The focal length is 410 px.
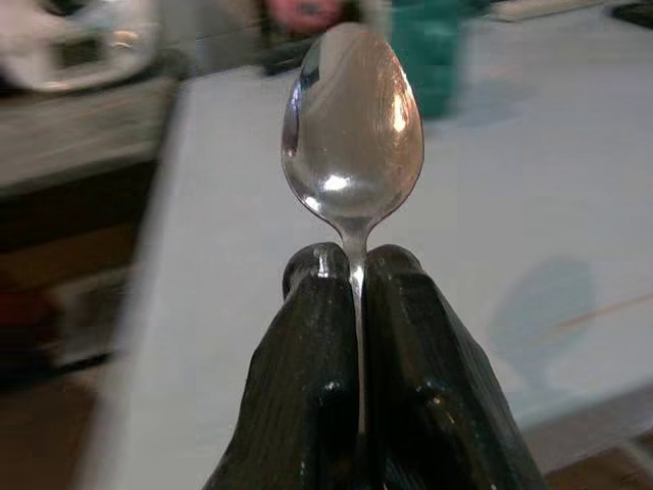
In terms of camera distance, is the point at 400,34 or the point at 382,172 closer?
the point at 382,172

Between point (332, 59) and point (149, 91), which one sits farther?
point (149, 91)

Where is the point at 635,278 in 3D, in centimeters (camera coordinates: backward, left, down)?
(-18.1, -13.6, 1.7)

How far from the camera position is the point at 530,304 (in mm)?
180

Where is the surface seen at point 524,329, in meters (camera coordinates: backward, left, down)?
(-0.170, -0.082, 0.038)

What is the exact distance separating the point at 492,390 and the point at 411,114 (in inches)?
3.30

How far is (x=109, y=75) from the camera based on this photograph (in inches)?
30.22

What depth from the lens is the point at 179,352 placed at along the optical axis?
0.635 feet

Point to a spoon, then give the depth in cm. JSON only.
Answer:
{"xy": [354, 123], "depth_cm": 11.9}

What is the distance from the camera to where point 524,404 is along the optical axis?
0.473ft

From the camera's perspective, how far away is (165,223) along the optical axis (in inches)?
12.11

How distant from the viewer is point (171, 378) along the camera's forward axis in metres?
0.180

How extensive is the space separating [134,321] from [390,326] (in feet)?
0.628

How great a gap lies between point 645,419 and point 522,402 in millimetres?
47

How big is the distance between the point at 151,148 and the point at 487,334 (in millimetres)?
420

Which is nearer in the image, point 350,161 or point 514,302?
point 350,161

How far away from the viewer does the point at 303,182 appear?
120mm

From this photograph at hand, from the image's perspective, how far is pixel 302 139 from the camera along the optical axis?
4.74 inches
